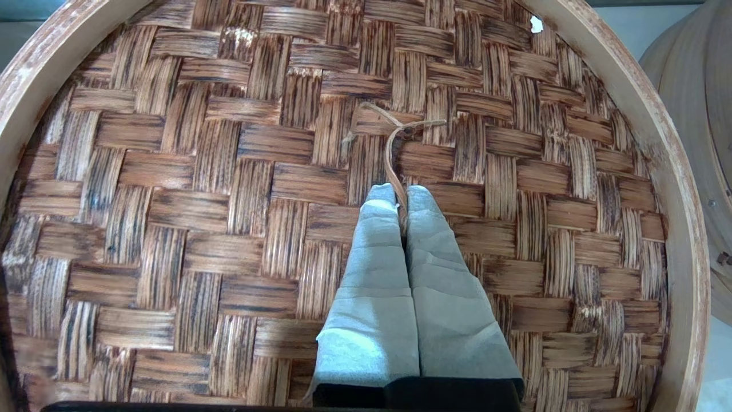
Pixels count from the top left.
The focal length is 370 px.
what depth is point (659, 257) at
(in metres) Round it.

0.16 m

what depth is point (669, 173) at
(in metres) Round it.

0.16 m

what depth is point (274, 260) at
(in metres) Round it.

0.14 m

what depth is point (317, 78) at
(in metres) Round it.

0.15 m

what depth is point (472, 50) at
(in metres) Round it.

0.16 m

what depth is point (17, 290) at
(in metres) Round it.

0.13 m

